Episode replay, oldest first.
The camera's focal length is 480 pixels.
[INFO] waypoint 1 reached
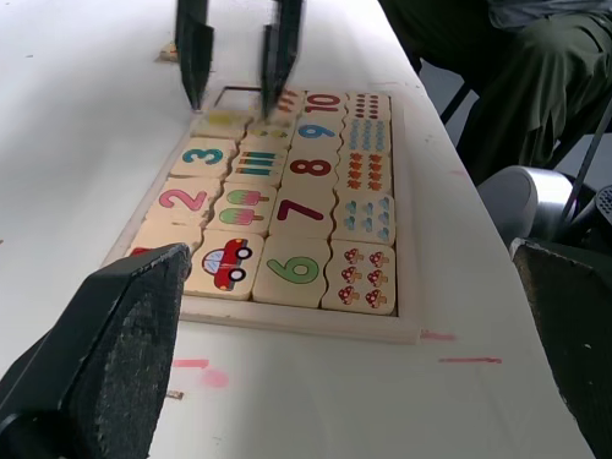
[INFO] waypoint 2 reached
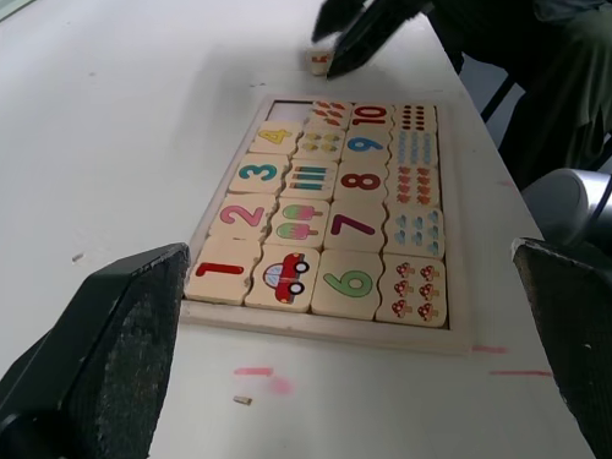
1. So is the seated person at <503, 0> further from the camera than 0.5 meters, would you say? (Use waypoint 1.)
Yes.
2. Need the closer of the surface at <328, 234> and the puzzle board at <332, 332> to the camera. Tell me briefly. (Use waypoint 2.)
Looks like the puzzle board at <332, 332>.
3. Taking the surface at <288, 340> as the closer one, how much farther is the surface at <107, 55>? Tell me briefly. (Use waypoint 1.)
by 0.196 meters
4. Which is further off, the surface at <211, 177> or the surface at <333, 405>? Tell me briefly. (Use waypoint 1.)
That would be the surface at <211, 177>.
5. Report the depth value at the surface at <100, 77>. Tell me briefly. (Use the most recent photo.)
Close to 0.390 meters.
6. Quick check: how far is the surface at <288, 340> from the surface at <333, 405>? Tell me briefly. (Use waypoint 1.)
roughly 0.029 meters
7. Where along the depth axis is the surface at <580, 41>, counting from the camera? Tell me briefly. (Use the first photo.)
About 0.852 meters.
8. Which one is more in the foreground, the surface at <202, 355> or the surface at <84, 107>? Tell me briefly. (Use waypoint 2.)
I'd say the surface at <202, 355>.
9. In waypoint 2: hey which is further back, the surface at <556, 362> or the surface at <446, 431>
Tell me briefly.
My answer is the surface at <446, 431>.
